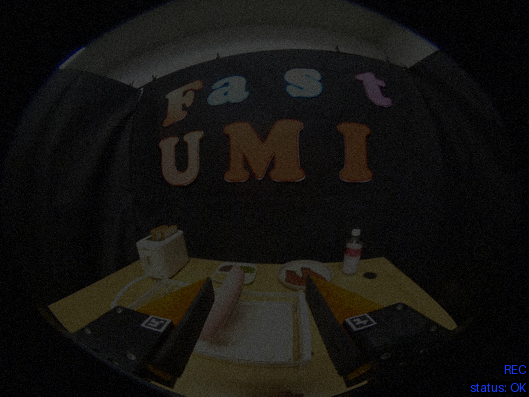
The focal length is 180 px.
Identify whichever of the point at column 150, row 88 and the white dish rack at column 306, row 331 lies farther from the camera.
the point at column 150, row 88
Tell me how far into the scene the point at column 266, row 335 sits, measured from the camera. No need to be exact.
about 28 cm
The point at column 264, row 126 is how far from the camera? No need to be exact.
about 74 cm
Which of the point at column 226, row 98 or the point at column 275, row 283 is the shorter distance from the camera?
the point at column 275, row 283
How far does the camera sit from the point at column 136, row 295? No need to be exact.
about 37 cm
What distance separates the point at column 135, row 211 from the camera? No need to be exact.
about 88 cm
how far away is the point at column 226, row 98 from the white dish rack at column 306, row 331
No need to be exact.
about 102 cm
